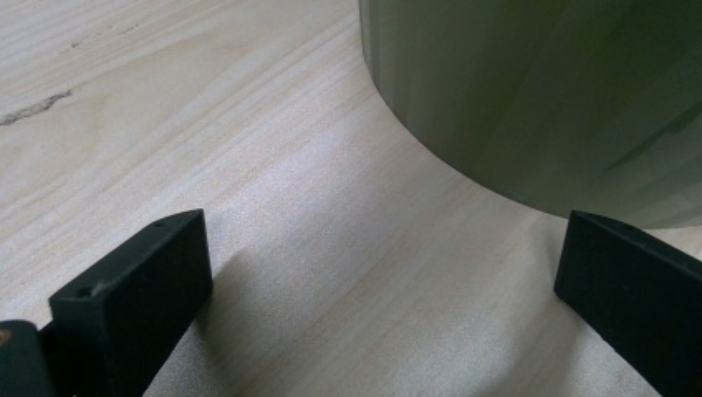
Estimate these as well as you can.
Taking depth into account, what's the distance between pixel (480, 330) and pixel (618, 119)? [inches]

2.3 inches

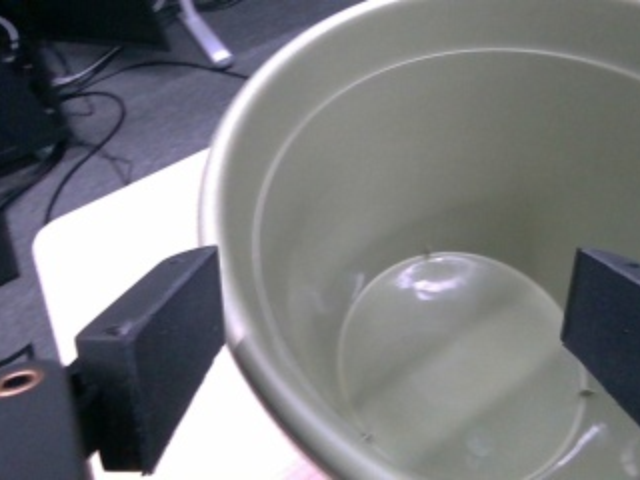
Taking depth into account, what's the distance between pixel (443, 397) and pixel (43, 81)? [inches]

66.3 inches

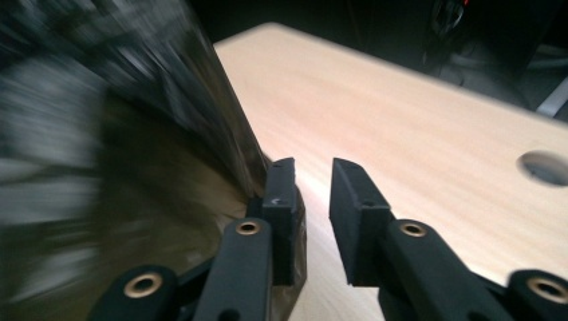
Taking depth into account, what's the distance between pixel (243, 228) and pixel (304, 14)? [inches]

59.6 inches

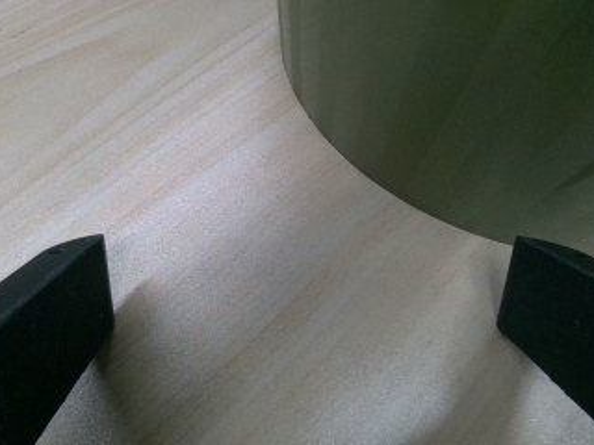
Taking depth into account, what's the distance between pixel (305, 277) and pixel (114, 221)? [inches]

2.1 inches

